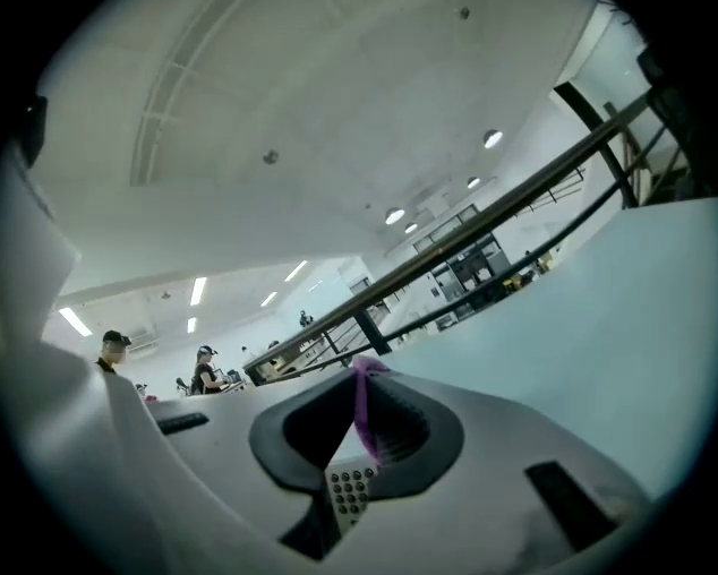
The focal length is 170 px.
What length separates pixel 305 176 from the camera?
8.773 ft

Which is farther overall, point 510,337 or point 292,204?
point 292,204

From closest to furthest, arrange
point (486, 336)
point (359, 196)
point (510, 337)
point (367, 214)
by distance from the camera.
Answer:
point (510, 337)
point (486, 336)
point (359, 196)
point (367, 214)

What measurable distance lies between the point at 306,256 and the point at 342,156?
6.511 ft

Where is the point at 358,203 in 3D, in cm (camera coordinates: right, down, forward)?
(-1.7, -214.8, 407.3)

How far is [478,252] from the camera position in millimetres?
5898

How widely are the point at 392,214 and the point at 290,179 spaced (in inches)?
88.11

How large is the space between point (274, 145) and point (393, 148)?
7.609 ft

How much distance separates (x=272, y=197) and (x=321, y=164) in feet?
3.443

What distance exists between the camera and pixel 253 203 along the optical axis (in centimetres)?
229.8

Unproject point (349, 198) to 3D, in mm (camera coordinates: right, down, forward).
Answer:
(-232, -2117, 3780)

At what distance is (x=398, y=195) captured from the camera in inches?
176.02

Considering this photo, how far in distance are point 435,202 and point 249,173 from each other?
5.439m

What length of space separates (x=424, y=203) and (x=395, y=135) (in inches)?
123.86

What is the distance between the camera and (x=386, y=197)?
4343 mm

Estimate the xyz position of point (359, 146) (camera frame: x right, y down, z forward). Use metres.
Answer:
(0.006, -2.576, 2.582)

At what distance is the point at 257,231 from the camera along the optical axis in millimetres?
2263

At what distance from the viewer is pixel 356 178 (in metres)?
3.294

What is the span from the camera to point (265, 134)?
1676 millimetres

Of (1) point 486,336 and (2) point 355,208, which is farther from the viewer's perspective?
(2) point 355,208

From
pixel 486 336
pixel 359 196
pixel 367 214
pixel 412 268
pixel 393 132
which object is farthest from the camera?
pixel 367 214

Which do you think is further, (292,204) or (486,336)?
(292,204)

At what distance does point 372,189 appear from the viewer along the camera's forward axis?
3.838 m
